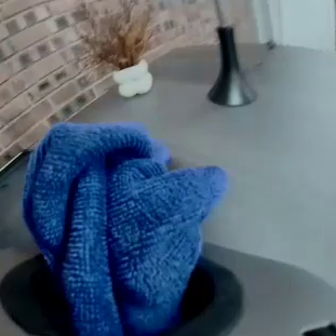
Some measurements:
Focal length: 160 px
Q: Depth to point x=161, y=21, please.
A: 723 mm.
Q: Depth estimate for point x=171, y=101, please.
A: 361 mm.
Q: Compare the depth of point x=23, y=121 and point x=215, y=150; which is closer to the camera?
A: Point x=215, y=150.
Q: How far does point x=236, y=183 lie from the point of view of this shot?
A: 198 mm.
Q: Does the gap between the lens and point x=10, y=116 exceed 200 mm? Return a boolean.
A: True
